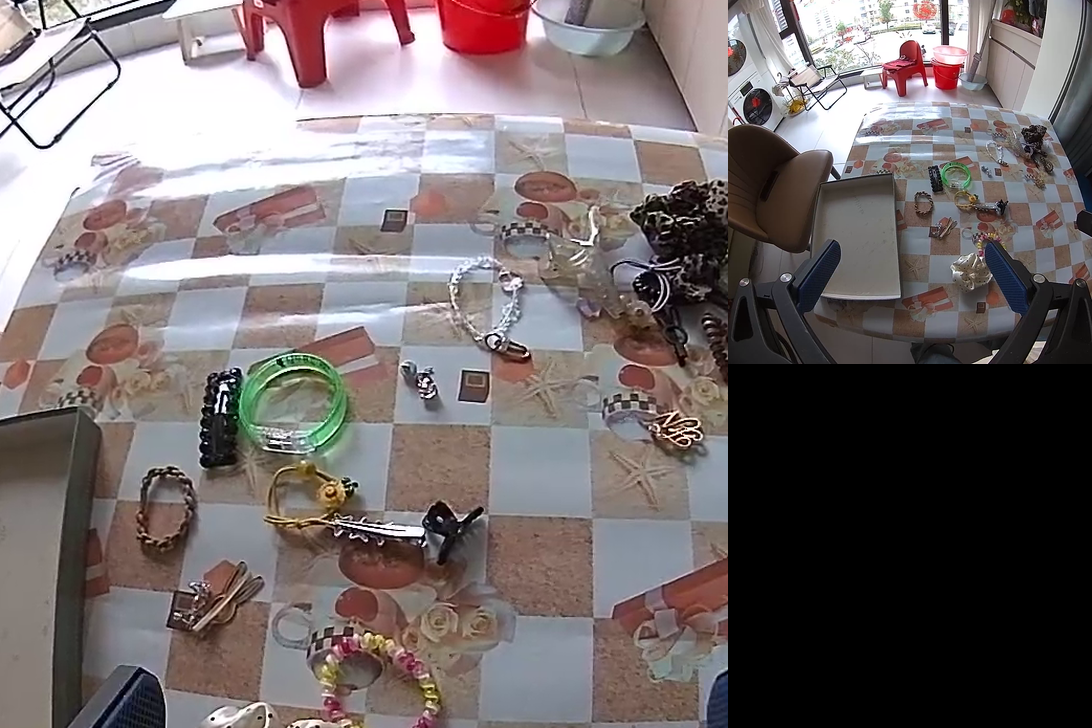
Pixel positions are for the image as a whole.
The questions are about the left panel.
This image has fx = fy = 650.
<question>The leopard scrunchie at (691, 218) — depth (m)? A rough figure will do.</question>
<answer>Close to 0.44 m.</answer>
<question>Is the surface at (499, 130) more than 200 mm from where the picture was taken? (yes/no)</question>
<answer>yes</answer>
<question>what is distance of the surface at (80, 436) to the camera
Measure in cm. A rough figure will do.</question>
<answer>About 43 cm from the camera.</answer>
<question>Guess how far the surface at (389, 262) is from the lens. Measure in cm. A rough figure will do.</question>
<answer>Close to 51 cm.</answer>
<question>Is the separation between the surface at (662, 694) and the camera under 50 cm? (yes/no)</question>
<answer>yes</answer>
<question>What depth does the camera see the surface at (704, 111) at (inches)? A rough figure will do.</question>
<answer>Its depth is about 48 in.</answer>
